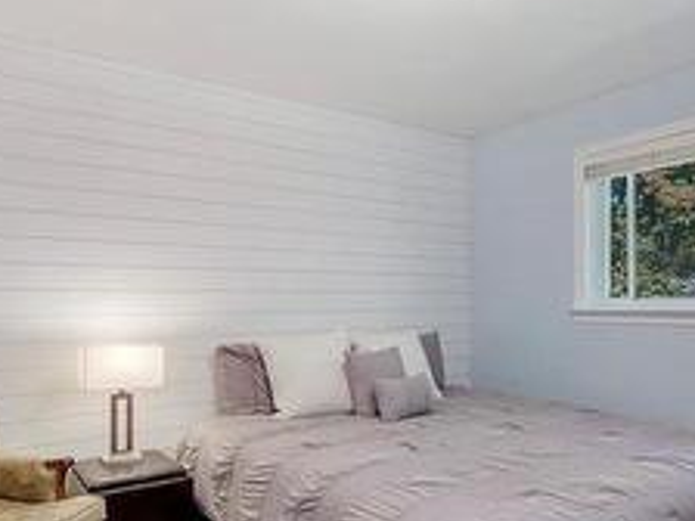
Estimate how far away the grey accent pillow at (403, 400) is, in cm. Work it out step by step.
Edges: (374, 397), (433, 397)
Real span ≈ 30.0 cm
Apparent span = 433 - 374 = 59 px
Focal length ≈ 580 px
Distance = focal length * real span / apparent span = 580 * 30.0 / 59 = 294.9 cm
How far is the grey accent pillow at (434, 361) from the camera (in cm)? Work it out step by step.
Edges: (425, 330), (444, 391)
Real span ≈ 41.0 cm
Apparent span = sqrt((444 - 425)^2 + (391 - 330)^2) = 64 px
Distance = focal length * real span / apparent span = 580 * 41.0 / 64 = 371.6 cm
